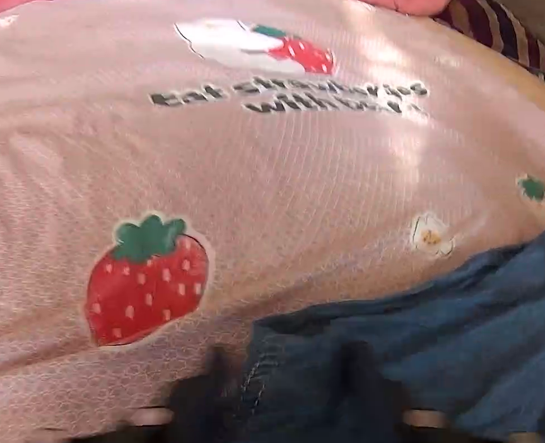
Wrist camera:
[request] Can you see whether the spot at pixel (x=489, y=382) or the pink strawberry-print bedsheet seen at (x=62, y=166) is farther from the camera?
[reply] Probably the pink strawberry-print bedsheet seen at (x=62, y=166).
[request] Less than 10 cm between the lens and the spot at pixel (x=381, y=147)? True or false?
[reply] False.
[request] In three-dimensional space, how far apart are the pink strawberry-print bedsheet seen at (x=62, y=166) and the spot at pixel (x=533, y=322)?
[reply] That's roughly 24 cm.
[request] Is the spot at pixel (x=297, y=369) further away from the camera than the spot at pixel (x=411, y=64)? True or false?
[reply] False.
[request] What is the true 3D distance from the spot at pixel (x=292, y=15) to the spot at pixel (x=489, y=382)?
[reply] Looks like 41 cm.
